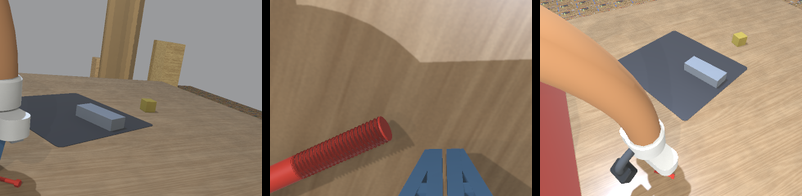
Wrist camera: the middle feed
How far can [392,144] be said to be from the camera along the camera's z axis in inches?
3.70

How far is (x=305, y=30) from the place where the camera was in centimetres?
8.3

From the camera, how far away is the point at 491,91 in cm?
8.6

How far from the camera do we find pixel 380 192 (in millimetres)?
100

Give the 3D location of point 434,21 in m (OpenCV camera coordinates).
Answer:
(0.007, -0.015, 0.080)

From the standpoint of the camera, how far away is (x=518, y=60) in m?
0.083

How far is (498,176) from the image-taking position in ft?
0.316

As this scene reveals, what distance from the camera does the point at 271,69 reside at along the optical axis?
8.7 centimetres

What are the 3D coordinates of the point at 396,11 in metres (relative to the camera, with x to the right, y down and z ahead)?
(-0.001, -0.017, 0.080)

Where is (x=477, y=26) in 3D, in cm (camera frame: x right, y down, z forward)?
(1.5, -1.4, 8.0)

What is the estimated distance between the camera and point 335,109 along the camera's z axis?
0.091 metres

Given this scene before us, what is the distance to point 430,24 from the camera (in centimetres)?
8.1
